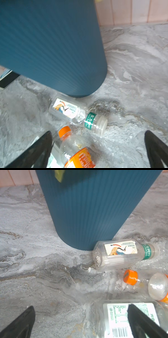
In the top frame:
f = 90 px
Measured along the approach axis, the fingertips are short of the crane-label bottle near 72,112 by 12.1 cm.
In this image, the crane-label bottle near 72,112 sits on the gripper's left.
